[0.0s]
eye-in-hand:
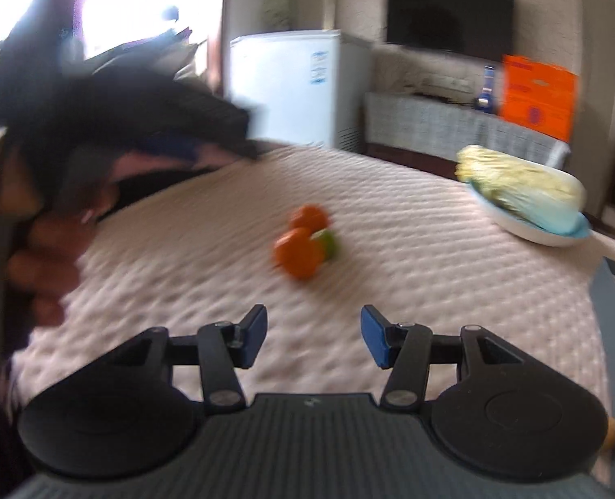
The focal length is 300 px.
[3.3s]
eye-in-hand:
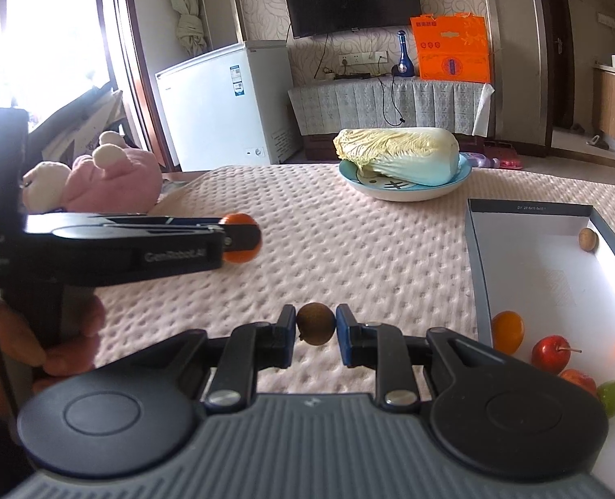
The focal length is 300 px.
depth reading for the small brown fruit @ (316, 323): 12.4 cm.
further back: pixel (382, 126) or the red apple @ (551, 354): Pixel (382, 126).
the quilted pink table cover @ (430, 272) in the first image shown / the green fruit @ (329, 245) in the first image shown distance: 9.5 cm.
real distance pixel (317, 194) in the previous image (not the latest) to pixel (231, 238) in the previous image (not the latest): 14.0 cm.
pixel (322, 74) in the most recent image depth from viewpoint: 197.4 cm.
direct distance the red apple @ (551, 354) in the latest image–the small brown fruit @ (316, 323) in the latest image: 16.5 cm.
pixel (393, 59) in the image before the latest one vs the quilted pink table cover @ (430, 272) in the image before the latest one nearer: The quilted pink table cover @ (430, 272) in the image before the latest one.
